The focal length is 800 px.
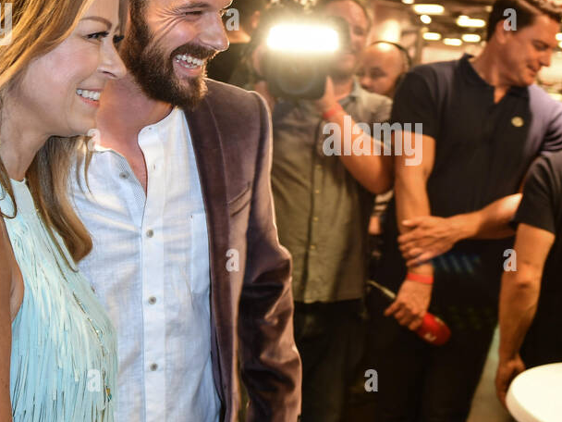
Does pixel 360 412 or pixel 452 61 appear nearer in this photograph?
pixel 452 61

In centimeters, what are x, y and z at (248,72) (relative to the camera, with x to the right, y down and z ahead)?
(-8, -33, 190)

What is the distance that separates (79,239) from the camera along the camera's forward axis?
1.32m

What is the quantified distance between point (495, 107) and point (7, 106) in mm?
1663

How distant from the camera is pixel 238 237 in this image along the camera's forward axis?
156cm

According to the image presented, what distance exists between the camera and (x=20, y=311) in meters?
1.10

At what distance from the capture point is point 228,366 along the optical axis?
1.54 m

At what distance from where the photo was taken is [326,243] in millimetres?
2166

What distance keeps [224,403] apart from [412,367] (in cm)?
101

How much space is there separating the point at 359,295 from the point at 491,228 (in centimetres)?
50

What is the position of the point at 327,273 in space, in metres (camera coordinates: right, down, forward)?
(0.13, 0.17, 2.16)

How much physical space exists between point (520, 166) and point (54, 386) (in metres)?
1.70

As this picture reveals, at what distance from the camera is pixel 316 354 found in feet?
7.18

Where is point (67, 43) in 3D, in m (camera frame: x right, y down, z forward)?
(-0.29, -0.23, 1.13)

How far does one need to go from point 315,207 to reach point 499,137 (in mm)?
685

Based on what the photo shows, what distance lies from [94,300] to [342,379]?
3.86ft

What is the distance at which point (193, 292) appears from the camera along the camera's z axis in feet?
5.03

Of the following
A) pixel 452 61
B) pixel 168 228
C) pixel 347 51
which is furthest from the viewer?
pixel 452 61

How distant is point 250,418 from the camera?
1.69 metres

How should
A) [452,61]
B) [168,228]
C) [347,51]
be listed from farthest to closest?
[452,61] > [347,51] > [168,228]

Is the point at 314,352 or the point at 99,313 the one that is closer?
the point at 99,313

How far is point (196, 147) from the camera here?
5.03 feet

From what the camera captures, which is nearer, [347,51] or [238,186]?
[238,186]
